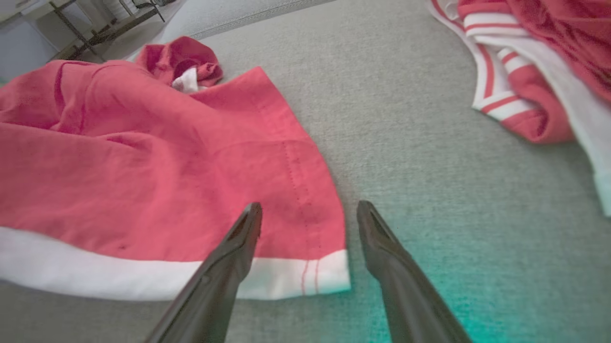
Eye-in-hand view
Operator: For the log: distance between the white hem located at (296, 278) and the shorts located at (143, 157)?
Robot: ~12.1cm
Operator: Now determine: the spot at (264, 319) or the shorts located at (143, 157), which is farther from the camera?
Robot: The shorts located at (143, 157)
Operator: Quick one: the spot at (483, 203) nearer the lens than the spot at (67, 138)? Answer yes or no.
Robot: Yes
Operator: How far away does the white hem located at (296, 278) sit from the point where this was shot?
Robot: ~9.8cm
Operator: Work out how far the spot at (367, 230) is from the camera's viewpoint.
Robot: ~8.8cm
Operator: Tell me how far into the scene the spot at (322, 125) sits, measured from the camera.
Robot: ~14.0cm
